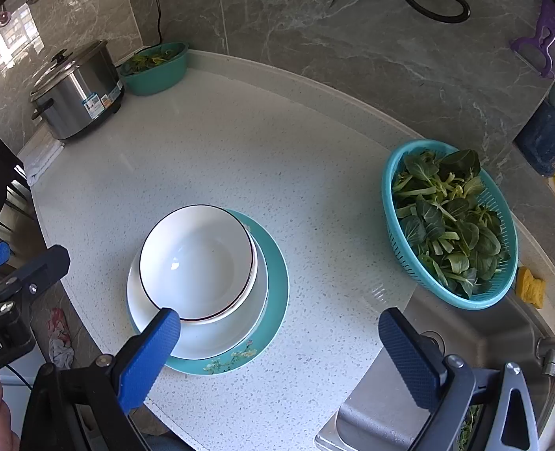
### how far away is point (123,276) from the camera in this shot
Somewhere near 303 millimetres.

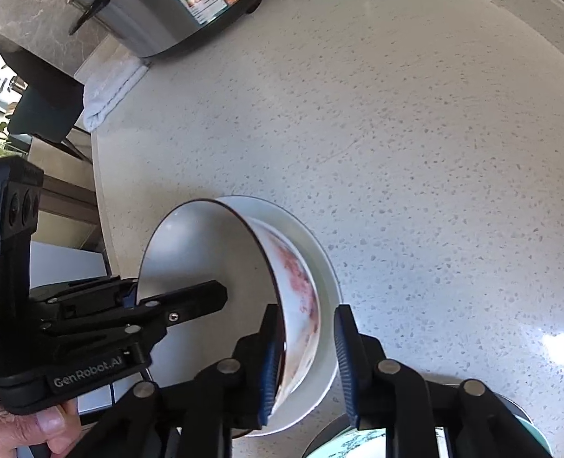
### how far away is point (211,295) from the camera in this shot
Somewhere near 163 millimetres.

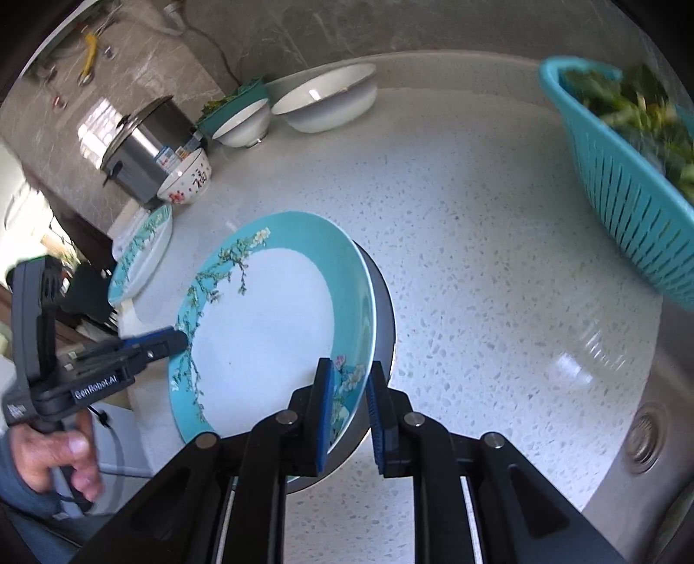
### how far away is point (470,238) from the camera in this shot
Somewhere near 162 millimetres.

